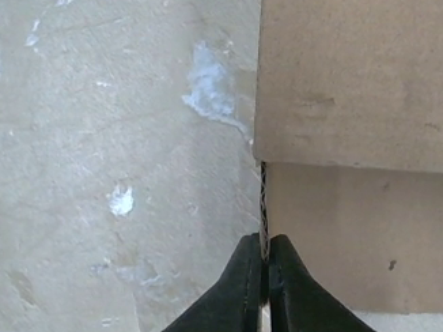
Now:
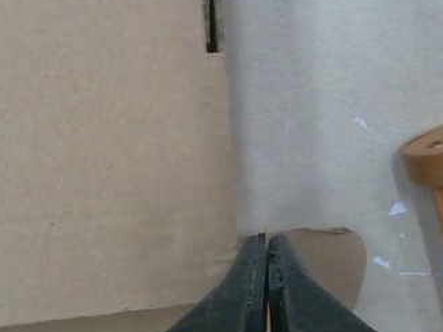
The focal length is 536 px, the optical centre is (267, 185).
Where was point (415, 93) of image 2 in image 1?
out of view
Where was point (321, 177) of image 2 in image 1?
out of view
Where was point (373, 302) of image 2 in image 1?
out of view
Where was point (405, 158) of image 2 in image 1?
out of view
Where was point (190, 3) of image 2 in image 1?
out of view
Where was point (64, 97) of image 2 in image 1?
out of view
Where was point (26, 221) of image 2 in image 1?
out of view
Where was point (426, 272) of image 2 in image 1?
out of view
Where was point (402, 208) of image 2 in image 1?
out of view
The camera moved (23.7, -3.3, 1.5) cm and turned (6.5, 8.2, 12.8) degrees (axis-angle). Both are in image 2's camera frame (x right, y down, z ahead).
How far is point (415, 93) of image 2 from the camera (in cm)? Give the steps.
Same point in image 1: out of view, so can't triangulate
Depth by eye ≈ 20.0 cm
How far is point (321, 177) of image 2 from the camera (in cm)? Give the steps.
Same point in image 1: out of view, so can't triangulate
Depth by eye ≈ 19.9 cm
